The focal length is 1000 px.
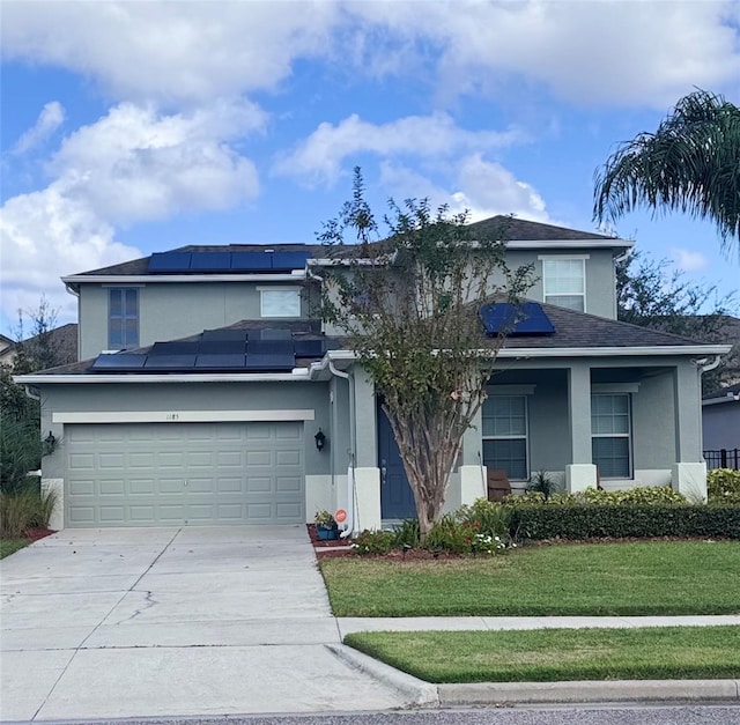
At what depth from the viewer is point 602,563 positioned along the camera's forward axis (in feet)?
43.9

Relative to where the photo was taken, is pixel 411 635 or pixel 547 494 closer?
pixel 411 635

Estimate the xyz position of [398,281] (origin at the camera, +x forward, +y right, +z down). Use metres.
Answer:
(15.44, 0.44, -1.25)

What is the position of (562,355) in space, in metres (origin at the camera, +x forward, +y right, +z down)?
(17.14, 3.29, -0.12)

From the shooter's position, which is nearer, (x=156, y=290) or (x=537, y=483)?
(x=537, y=483)

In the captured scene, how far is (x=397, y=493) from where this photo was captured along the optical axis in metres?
19.0

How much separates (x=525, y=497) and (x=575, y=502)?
0.95 meters

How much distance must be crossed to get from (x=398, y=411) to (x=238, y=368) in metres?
6.52

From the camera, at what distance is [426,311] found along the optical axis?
15.2 metres

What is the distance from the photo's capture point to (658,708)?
7.35m

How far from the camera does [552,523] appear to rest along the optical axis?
1566 cm

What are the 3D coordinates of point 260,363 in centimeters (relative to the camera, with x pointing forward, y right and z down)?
(2066, -225, 2)

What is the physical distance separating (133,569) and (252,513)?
20.3 feet

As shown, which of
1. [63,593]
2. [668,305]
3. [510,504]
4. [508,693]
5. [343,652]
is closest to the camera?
[508,693]

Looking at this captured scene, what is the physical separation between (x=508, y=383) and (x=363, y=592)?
28.4 ft

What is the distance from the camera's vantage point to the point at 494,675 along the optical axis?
768 cm

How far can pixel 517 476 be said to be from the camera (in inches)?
771

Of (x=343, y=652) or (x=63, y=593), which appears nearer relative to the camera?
(x=343, y=652)

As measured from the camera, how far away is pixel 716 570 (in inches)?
503

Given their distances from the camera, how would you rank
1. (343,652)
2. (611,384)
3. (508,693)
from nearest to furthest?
(508,693), (343,652), (611,384)

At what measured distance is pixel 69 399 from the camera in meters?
20.3

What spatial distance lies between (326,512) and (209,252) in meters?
11.6

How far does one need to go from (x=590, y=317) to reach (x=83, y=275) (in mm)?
12954
